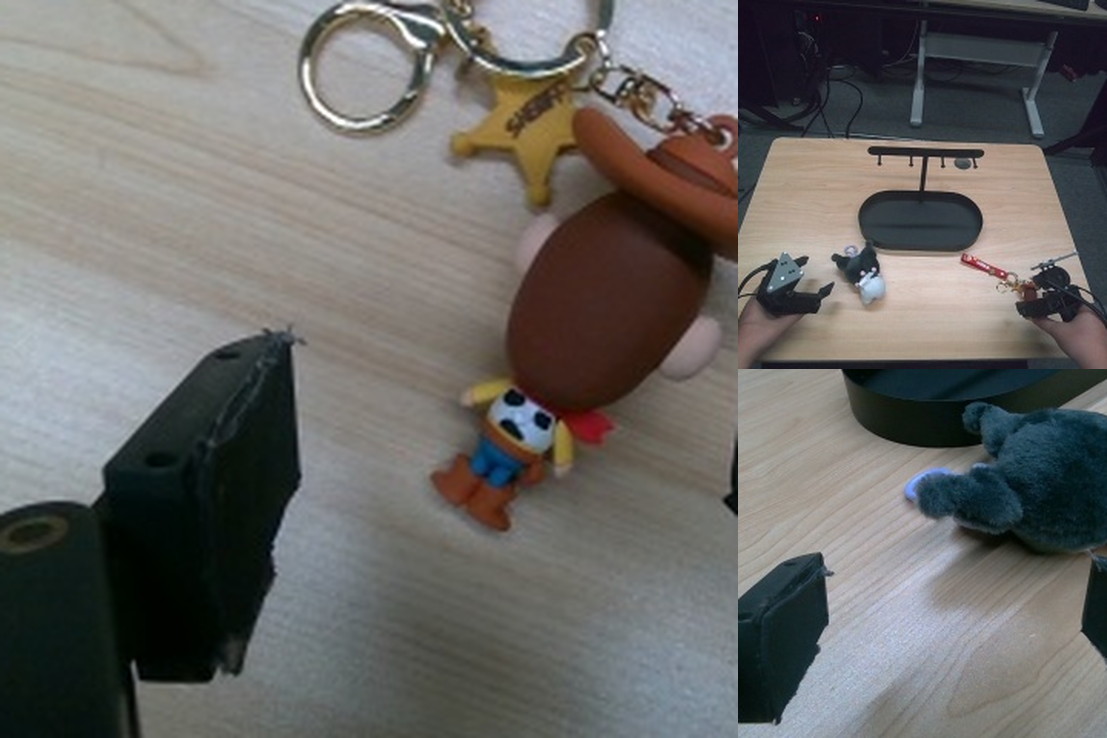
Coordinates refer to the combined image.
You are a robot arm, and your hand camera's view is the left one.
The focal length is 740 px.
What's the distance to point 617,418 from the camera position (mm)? 130
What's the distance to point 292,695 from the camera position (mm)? 141
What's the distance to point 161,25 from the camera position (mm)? 140
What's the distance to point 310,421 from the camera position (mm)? 138
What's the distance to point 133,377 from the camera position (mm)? 143
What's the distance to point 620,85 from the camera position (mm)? 127
